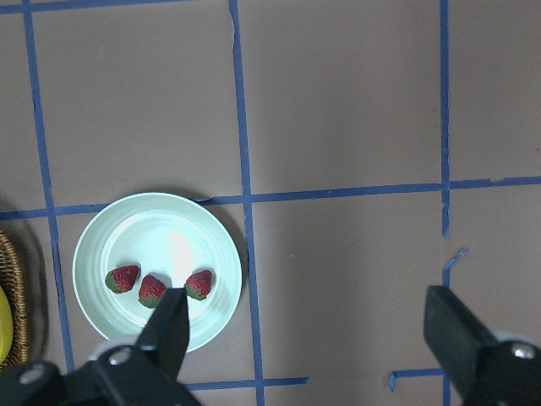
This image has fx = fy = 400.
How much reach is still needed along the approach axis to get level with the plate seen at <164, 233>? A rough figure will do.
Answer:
30 centimetres.
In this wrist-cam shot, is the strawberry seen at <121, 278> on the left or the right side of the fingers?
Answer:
Left.
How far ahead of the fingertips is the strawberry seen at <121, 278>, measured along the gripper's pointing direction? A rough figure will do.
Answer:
27 centimetres.
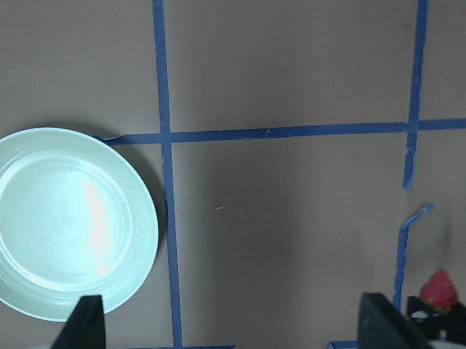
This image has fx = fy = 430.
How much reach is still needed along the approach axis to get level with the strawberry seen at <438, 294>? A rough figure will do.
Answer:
16 centimetres.
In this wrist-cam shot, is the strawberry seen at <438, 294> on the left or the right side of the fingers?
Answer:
Right.
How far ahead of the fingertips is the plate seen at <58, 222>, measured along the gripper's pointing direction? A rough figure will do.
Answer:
27 centimetres.
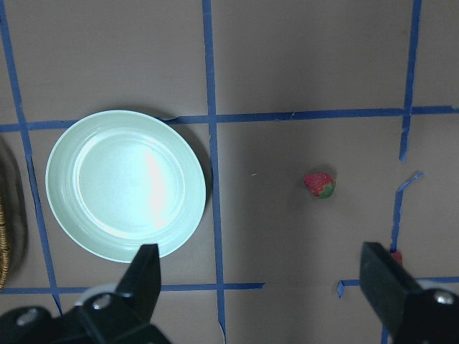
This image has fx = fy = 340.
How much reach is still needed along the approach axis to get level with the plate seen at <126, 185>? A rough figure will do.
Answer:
27 centimetres.
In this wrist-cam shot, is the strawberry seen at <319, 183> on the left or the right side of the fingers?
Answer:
Right.
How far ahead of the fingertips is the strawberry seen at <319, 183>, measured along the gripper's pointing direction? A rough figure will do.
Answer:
25 centimetres.
